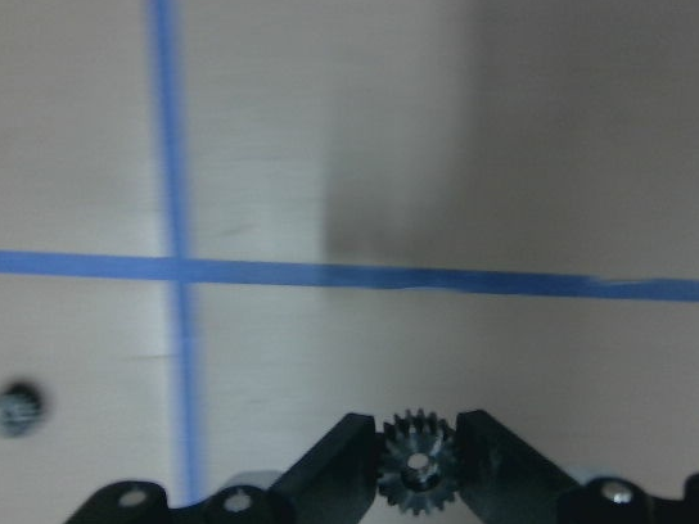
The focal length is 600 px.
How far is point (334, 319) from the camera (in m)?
0.258
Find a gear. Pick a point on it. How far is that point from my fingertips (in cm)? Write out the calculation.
Where the fingertips would meet: pixel (413, 435), depth: about 16.0 cm
Gear: pixel (419, 462), depth: about 12.4 cm
Ahead = object depth - fingertip depth = 12.4 - 16.0 = -3.6 cm
Right of the fingertips: about -0.2 cm
Down from the fingertips: about -0.7 cm
Total distance = sqrt(ahead^2 + right^2 + down^2) = sqrt((-3.6)^2 + (-0.2)^2 + (-0.7)^2) = 3.7 cm
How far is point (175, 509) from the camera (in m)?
0.104
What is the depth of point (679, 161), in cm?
24.8
